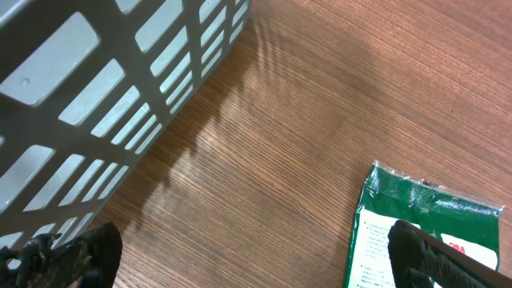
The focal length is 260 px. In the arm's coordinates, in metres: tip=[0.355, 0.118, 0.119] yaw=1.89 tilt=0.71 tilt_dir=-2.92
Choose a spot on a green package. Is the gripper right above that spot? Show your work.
Green package: at (458, 217)
Spot straight below the gripper: (242, 221)
Offset right in the picture ≈ 0.199 m
Offset up in the picture ≈ 0.005 m
Picture right, in the arm's axes = (cos(yaw), sin(yaw)) = (cos(1.89), sin(1.89)) = (-0.314, 0.949)
Picture up, in the arm's axes = (-sin(yaw), cos(yaw)) = (-0.949, -0.314)
Move = offset right × picture right + offset up × picture up = 0.199 × (-0.314, 0.949) + 0.005 × (-0.949, -0.314) = (-0.067, 0.187) m
Goal = tip + move = (0.355, 0.118) + (-0.067, 0.187) = (0.288, 0.305) m
Distance to move = √((-0.067)² + 0.187²) = 0.199 m
Lined up (within 0.02 m)? 0.199 ≥ 0.02, so no
